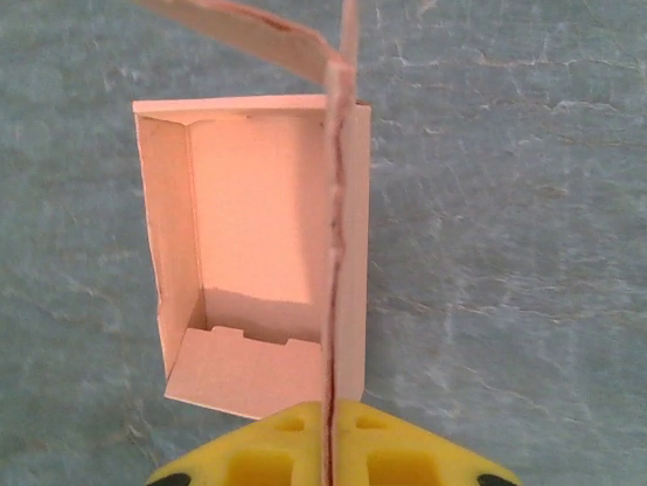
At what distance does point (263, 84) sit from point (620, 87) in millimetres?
262

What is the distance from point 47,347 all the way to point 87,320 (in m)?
0.031

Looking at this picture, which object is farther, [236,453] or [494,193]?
[494,193]

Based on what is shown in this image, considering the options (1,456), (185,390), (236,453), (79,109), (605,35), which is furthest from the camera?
(79,109)

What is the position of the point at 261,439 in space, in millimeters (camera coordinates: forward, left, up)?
(73, 10, -32)

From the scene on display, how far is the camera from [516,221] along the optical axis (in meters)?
0.289

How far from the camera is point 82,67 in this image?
1.334 ft

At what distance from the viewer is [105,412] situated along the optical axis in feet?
0.933

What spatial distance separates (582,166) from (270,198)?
209mm

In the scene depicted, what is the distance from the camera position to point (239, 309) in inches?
10.09

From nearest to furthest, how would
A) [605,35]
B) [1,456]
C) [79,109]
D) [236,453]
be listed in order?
[236,453] → [1,456] → [605,35] → [79,109]

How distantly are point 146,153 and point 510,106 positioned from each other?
24.8 centimetres

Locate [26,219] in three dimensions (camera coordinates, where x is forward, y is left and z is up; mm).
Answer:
(352, 228, 18)

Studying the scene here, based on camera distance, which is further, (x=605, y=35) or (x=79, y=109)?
(x=79, y=109)

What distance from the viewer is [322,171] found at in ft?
0.733

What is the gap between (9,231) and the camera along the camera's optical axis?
13.79 inches

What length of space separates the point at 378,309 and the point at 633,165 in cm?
19.1

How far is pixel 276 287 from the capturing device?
24.6cm

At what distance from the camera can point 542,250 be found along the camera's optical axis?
0.916 feet

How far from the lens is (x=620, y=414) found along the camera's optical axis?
239 mm

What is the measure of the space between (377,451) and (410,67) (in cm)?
33.0

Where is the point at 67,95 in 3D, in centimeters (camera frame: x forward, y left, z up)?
(39.6, 22.0, 12.7)

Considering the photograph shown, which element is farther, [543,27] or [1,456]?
[543,27]
